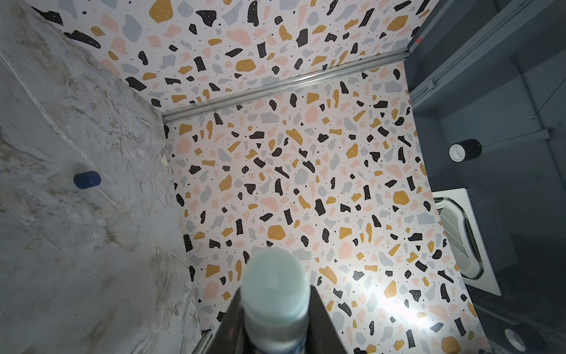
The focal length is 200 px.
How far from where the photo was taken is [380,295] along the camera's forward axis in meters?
0.72

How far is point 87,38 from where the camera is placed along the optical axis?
0.42 m

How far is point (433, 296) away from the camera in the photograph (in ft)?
2.37

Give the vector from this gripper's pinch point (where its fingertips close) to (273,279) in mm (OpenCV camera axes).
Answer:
(-1, -20, -23)

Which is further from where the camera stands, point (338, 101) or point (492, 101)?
point (492, 101)

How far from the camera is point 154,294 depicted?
0.46 meters

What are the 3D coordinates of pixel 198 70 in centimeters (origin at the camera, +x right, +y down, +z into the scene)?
(-23.9, -32.1, 58.8)

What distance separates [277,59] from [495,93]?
277.9 centimetres

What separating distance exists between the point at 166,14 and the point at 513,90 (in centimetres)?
300.6

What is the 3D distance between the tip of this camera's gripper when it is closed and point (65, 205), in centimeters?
39.8

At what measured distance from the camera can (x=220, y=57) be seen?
56.6cm

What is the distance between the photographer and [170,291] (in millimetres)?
512

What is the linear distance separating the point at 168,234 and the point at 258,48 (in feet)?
1.84

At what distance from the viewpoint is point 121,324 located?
35.6 cm

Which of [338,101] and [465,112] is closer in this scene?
[338,101]

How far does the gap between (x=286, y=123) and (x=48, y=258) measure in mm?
678

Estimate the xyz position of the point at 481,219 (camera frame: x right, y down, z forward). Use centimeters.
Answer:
(202.3, 30.6, 197.0)

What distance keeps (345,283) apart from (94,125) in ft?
2.70

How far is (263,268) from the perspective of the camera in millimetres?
74

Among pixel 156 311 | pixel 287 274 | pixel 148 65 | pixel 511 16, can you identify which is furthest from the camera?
pixel 511 16

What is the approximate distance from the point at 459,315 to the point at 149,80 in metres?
1.26

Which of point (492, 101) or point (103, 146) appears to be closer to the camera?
point (103, 146)

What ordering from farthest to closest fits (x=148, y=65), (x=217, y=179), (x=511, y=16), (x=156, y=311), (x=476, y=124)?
(x=476, y=124), (x=511, y=16), (x=217, y=179), (x=148, y=65), (x=156, y=311)

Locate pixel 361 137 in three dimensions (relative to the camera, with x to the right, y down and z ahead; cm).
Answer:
(32.1, -17.9, 77.0)

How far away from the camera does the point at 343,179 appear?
760 millimetres

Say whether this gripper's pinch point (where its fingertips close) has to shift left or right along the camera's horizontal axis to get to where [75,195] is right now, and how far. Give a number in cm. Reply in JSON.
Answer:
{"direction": "left", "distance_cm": 33.7}

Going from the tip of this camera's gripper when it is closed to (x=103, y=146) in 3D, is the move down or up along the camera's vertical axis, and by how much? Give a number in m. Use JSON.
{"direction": "up", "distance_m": 0.129}
